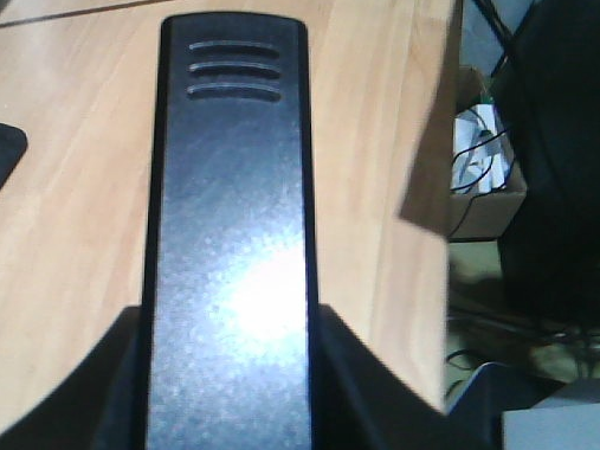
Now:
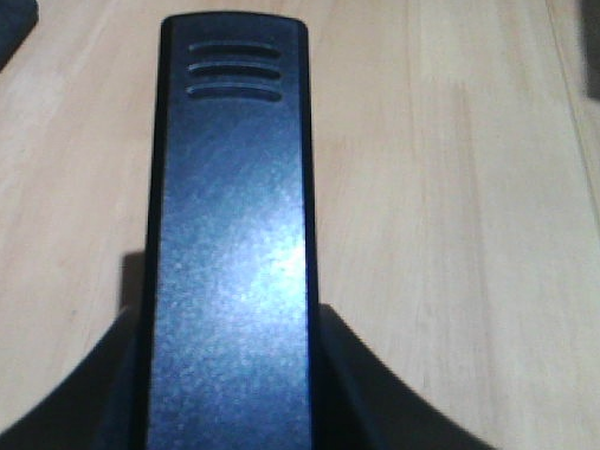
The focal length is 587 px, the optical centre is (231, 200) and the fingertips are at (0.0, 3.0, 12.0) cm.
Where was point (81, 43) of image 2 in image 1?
[55, 167]
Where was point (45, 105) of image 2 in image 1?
[27, 218]
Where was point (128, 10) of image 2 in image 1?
[90, 137]
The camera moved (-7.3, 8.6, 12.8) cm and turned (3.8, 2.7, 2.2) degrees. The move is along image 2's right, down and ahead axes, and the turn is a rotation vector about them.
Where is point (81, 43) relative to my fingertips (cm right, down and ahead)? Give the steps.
Same point in image 1: (55, 167)
Lens distortion: small
With the camera's turn undone = (55, 167) rotated by (-3.8, -2.7, -2.2) degrees = (24, 213)
Disparity in y = 213 − 43 = 170 px
Pixels from centre = 213 − 200 = 13 px
Depth = (focal length × move down − pixels from centre × move ahead) ÷ disparity = (587 × 8.6 − 13 × 12.8) ÷ 170 = (5048.2 − 166.4) ÷ 170 = 4881.8 ÷ 170 = 28.7 cm
Right of the camera = (x − centre x) × depth ÷ focal length = (81 − 231) × 28.7 ÷ 587 = -7.3 cm
Down from the camera = (y − centre y) × depth ÷ focal length = (43 − 200) × 28.7 ÷ 587 = -7.7 cm
Offset = (right, down, depth) − fingertips = (-7.3, -7.7, 28.7) − (0.0, 3.0, 12.0) = (-7.3, -10.7, 16.7) cm
Between the fingers? no
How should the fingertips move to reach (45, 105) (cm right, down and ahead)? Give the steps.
Same point in image 1: (27, 218)
Lens distortion: small
With the camera's turn undone = (27, 218) rotated by (-3.8, -2.7, -2.2) degrees = (-4, 266)
Disparity in y = 266 − 105 = 161 px
Pixels from centre = 266 − 200 = 66 px
Depth = (focal length × move down − pixels from centre × move ahead) ÷ disparity = (587 × 8.6 − 66 × 12.8) ÷ 161 = (5048.2 − 844.8) ÷ 161 = 4203.4 ÷ 161 = 26.1 cm
Right of the camera = (x − centre x) × depth ÷ focal length = (45 − 231) × 26.1 ÷ 587 = -8.3 cm
Down from the camera = (y − centre y) × depth ÷ focal length = (105 − 200) × 26.1 ÷ 587 = -4.2 cm
Offset = (right, down, depth) − fingertips = (-8.3, -4.2, 26.1) − (0.0, 3.0, 12.0) = (-8.3, -7.2, 14.1) cm
Between the fingers? no
